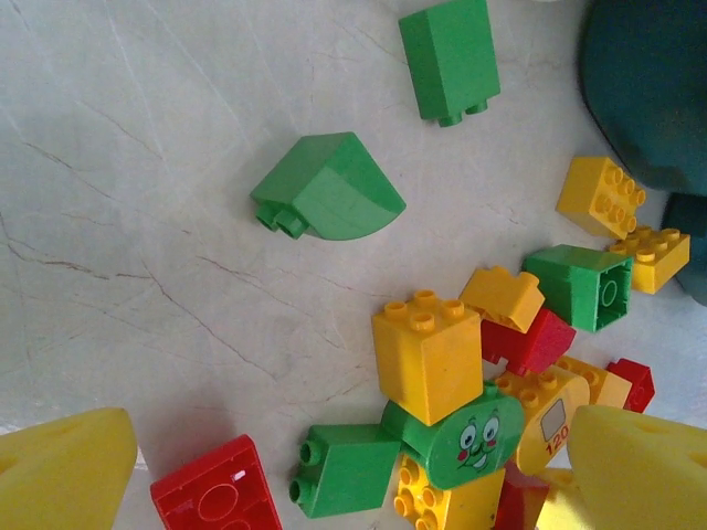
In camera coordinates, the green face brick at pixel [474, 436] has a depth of 0.187 metres.
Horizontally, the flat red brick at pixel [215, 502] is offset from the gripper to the left.
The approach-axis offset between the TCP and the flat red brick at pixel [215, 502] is 0.022 metres.
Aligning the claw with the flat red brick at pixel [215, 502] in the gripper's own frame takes 0.042 metres to the left and 0.055 metres down.
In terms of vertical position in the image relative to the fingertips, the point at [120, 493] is further down.
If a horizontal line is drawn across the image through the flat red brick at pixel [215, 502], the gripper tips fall above it.
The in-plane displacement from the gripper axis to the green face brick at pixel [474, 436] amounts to 0.055 metres to the right and 0.076 metres down.
